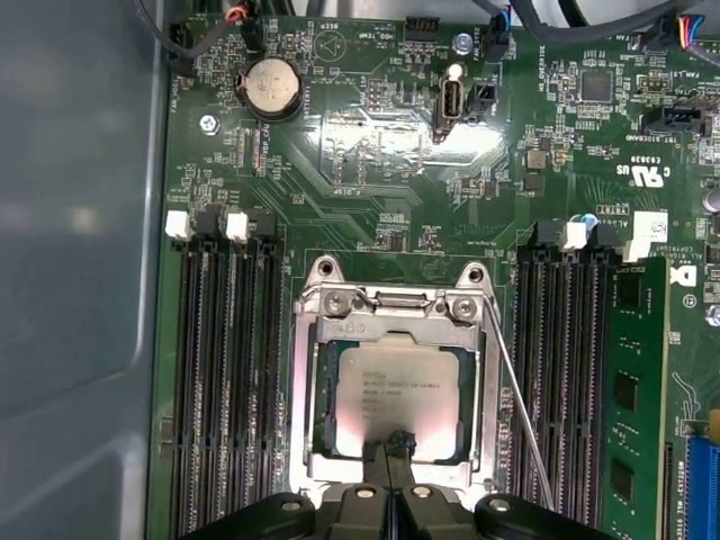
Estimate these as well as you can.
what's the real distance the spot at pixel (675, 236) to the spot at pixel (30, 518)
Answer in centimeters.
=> Approximately 22.6 cm
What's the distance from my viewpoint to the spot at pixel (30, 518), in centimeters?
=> Approximately 11.2 cm
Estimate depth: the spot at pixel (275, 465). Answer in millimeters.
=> Approximately 166 mm
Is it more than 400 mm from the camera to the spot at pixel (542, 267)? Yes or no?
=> No
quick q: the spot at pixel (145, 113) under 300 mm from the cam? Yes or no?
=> Yes
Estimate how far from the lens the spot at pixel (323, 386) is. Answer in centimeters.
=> Approximately 16.3 cm
